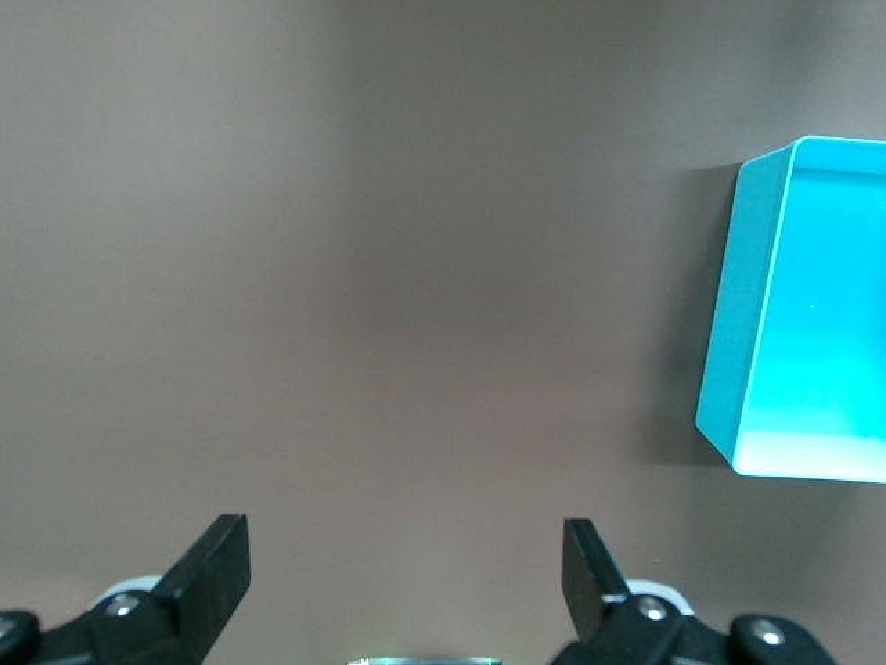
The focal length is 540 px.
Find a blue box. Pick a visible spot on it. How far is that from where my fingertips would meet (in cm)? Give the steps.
Where the fingertips would meet: pixel (411, 529), depth: about 16.4 cm
Blue box: pixel (792, 402), depth: about 62.3 cm
Ahead = object depth - fingertip depth = 62.3 - 16.4 = 45.9 cm
Right of the fingertips: about 41.7 cm
Down from the fingertips: about 2.0 cm
Distance = sqrt(ahead^2 + right^2 + down^2) = sqrt(45.9^2 + 41.7^2 + 2.0^2) = 62.0 cm
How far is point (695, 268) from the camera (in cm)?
58.7
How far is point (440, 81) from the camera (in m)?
0.541
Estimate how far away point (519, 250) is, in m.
0.578
